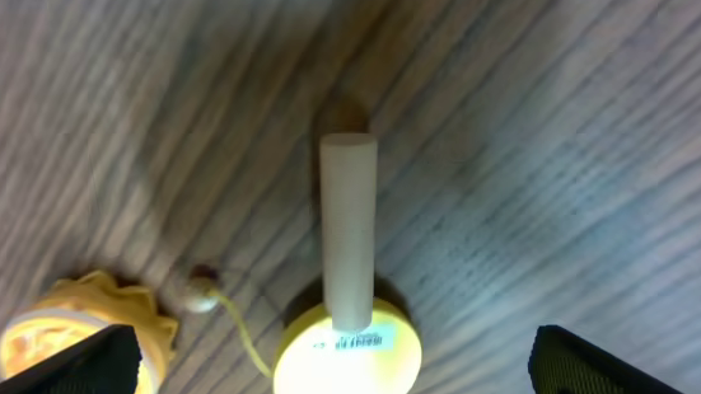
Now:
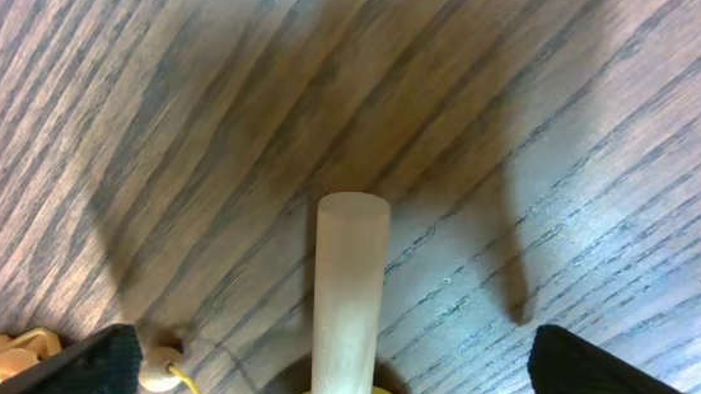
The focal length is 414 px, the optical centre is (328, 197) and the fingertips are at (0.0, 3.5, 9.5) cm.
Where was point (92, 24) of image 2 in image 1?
[133, 11]
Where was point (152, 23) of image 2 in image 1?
[180, 6]
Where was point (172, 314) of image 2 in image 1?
[206, 250]
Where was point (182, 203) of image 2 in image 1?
[211, 153]
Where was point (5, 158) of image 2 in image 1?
[67, 125]
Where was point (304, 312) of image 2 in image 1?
[315, 240]
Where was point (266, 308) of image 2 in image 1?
[282, 239]
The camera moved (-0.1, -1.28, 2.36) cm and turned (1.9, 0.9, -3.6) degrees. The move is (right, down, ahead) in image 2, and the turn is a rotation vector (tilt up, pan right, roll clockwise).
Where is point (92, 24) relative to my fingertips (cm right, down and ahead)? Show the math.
Match in image 1: (133, 11)
Lens distortion: small
With the camera's turn undone = (133, 11) rotated by (-1.9, -0.9, 3.6) degrees = (140, 14)
Parallax in x = 140 − 92 = 48 px
Pixels from centre = 140 − 328 = -188 px
Depth = (focal length × move right − pixels from centre × move ahead) / parallax = (414 × (-0.1) − (-188) × 2.36) / 48 = (-41.4 − (-443.68)) / 48 = 402.28 / 48 = 8.4 cm
Right of the camera = (x − centre x) × depth / focal length = (92 − 328) × 8.4 / 414 = -4.8 cm
Down from the camera = (y − centre y) × depth / focal length = (24 − 197) × 8.4 / 414 = -3.5 cm
Offset = (right, down, depth) − fingertips = (-4.8, -3.5, 8.4) − (0.0, 3.5, 9.5) = (-4.8, -7.0, -1.1) cm
If I closed now, would that point be between the fingertips? no
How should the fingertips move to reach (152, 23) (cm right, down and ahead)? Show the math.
Match in image 1: (180, 6)
Lens distortion: small
With the camera's turn undone = (180, 6) rotated by (-1.9, -0.9, 3.6) degrees = (187, 12)
Parallax in x = 187 − 152 = 35 px
Pixels from centre = 187 − 328 = -141 px
Depth = (focal length × move right − pixels from centre × move ahead) / parallax = (414 × (-0.1) − (-141) × 2.36) / 35 = (-41.4 − (-332.76)) / 35 = 291.36 / 35 = 8.3 cm
Right of the camera = (x − centre x) × depth / focal length = (152 − 328) × 8.3 / 414 = -3.5 cm
Down from the camera = (y − centre y) × depth / focal length = (23 − 197) × 8.3 / 414 = -3.5 cm
Offset = (right, down, depth) − fingertips = (-3.5, -3.5, 8.3) − (0.0, 3.5, 9.5) = (-3.5, -7.0, -1.2) cm
If I closed now, would that point be between the fingertips? no
